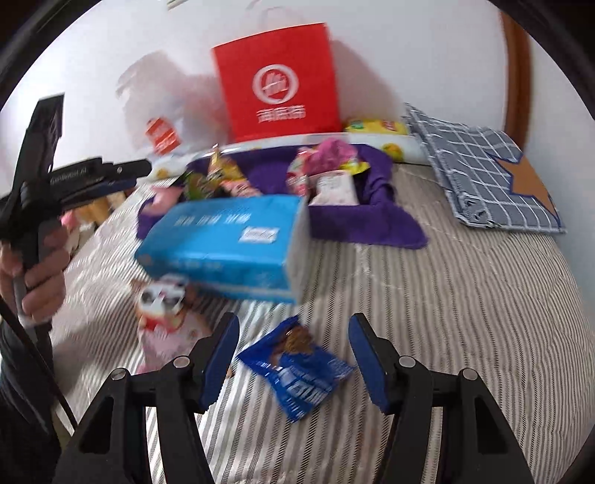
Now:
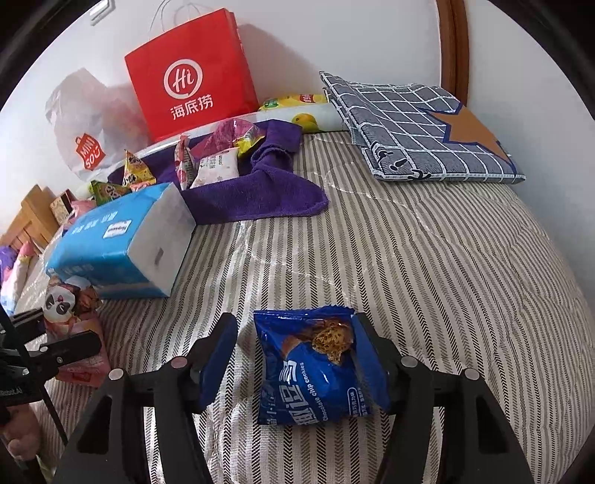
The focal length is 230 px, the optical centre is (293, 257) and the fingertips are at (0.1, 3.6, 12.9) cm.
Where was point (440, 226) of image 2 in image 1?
[504, 271]
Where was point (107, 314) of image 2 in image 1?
[215, 312]
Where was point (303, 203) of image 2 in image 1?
[410, 237]
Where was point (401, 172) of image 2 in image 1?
[480, 222]
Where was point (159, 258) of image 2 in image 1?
[298, 269]
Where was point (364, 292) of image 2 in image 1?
[457, 319]
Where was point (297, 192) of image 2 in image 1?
[406, 227]
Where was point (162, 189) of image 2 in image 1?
[296, 203]
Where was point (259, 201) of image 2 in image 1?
[374, 229]
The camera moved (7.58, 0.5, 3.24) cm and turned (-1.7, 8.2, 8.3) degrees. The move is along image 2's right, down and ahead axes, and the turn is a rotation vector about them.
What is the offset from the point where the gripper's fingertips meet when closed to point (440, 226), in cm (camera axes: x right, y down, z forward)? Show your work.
In image 1: (504, 271)
Lens distortion: too large to triangulate
Estimated depth ≈ 16.7 cm
Right of the camera ≈ 12.6 cm
Down from the camera ≈ -2.7 cm
Offset = (right, down, depth) − fingertips = (12.6, -2.7, 16.7) − (0.1, 3.6, 12.9) = (12.5, -6.3, 3.8) cm
If I closed now, would that point be between the fingertips? no
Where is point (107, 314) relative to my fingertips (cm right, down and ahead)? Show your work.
In image 1: (215, 312)
Lens distortion: too large to triangulate
Estimated depth ≈ 14.8 cm
Right of the camera ≈ -16.5 cm
Down from the camera ≈ 5.0 cm
Offset = (right, down, depth) − fingertips = (-16.5, 5.0, 14.8) − (0.1, 3.6, 12.9) = (-16.6, 1.4, 1.9) cm
If I closed now, would that point be between the fingertips? no
